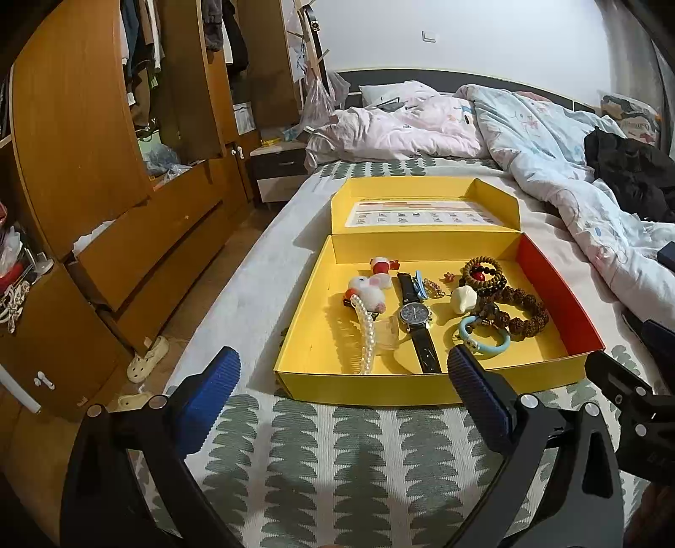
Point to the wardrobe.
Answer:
(76, 127)

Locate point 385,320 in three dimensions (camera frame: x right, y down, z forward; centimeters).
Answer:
(5.0, 5.0, 27.3)

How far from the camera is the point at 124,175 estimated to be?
0.560 metres

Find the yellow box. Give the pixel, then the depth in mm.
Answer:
(422, 386), 195 mm

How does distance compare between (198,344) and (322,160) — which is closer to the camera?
(198,344)

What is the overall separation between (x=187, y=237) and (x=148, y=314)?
0.366 meters

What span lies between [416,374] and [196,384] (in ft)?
0.534

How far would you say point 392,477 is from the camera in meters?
0.174

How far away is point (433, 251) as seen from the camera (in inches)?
15.54

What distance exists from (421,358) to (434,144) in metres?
0.855

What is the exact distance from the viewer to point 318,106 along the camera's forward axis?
1155 mm

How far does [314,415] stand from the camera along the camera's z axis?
0.231 m

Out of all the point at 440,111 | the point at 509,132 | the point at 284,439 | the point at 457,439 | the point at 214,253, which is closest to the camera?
the point at 457,439

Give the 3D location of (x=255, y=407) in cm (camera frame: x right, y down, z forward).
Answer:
(-8.8, 14.1, 23.8)

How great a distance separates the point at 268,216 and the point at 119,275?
113.9 cm

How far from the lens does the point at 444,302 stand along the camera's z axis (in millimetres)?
319

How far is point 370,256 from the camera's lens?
41.9 centimetres

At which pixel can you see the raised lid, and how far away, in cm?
[422, 215], 44.7 cm

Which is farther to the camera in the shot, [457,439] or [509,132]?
[509,132]

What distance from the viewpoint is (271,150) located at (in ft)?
4.730
